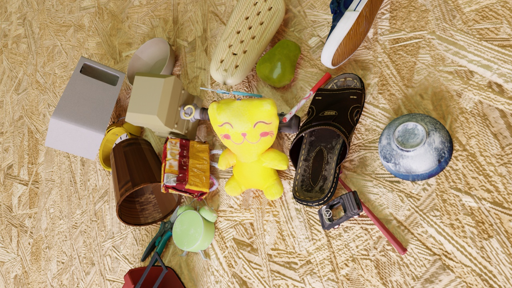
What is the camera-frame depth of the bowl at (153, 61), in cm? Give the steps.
Opposite edges: (129, 62), (174, 62)
Real span across the view ≈ 12.2 cm
Span in the image = 174 − 129 = 45 px
Focal length ≈ 370 px
Depth = focal length × real span / span in the image = 370 × 12.2 / 45 = 100.3 cm
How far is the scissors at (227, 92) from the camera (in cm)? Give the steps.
Opposite edges: (201, 89), (262, 96)
Real span across the view ≈ 13.4 cm
Span in the image = √((262 − 201)² + (96 − 89)²) = 61 px
Depth = focal length × real span / span in the image = 370 × 13.4 / 61 = 81.3 cm
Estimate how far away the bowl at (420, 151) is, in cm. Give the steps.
Opposite edges: (378, 147), (453, 147)
Real span across the view ≈ 11.9 cm
Span in the image = 453 − 378 = 75 px
Depth = focal length × real span / span in the image = 370 × 11.9 / 75 = 58.7 cm
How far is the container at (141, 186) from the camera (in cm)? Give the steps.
Opposite edges: (140, 137), (140, 226)
Real span across the view ≈ 19.9 cm
Span in the image = 226 − 137 = 89 px
Depth = focal length × real span / span in the image = 370 × 19.9 / 89 = 82.7 cm
